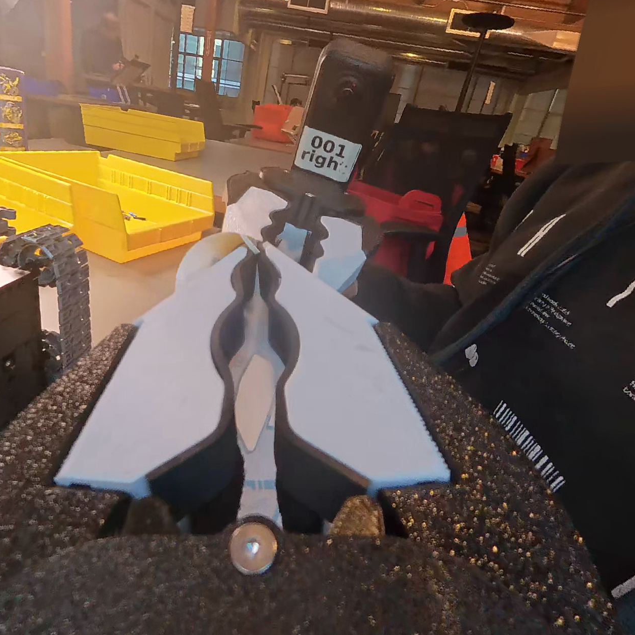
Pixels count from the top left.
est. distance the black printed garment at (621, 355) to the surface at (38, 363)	34 cm
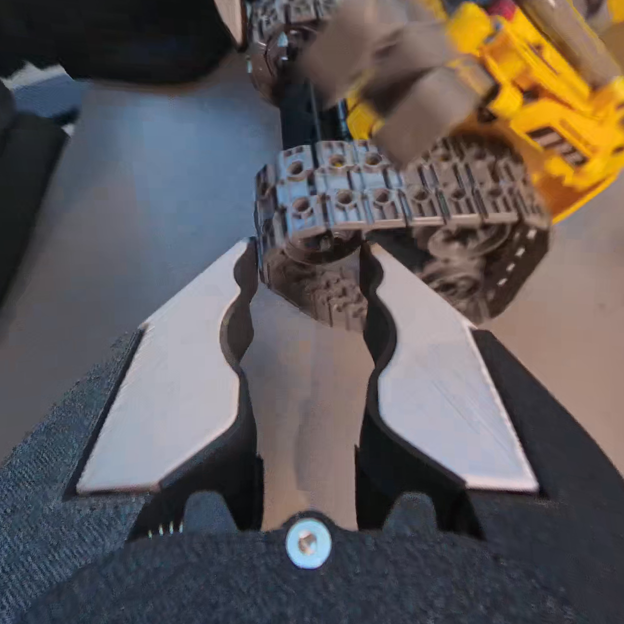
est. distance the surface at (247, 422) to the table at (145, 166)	29 cm
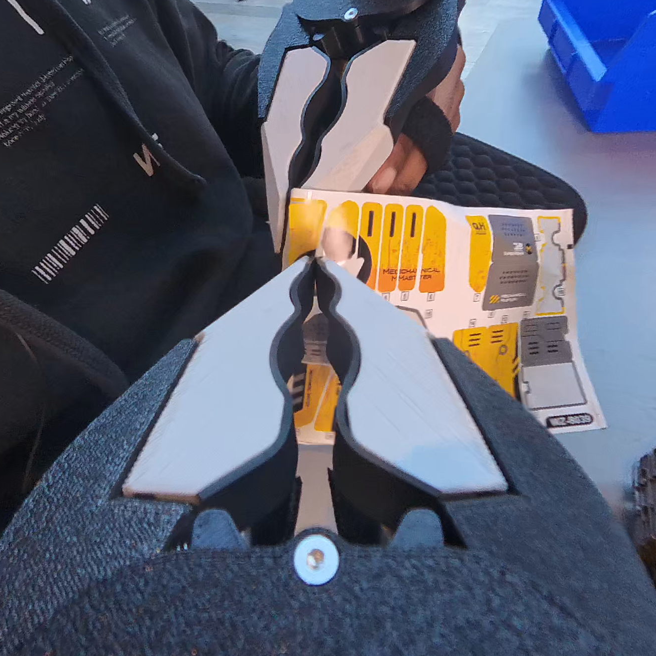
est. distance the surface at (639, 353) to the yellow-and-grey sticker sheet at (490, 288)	14 cm
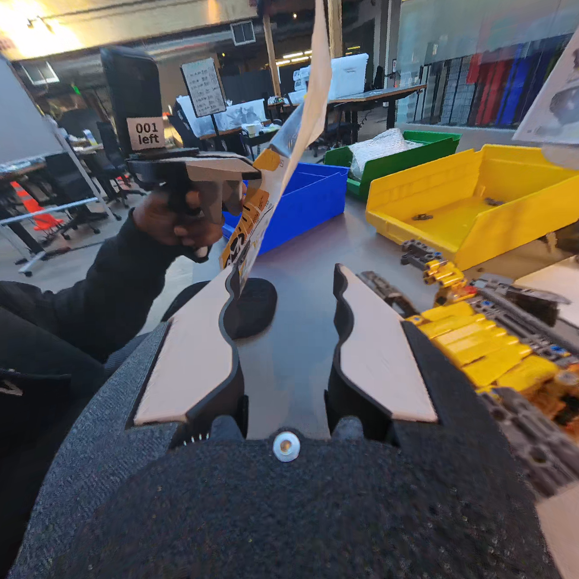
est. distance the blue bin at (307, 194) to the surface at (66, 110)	701 cm
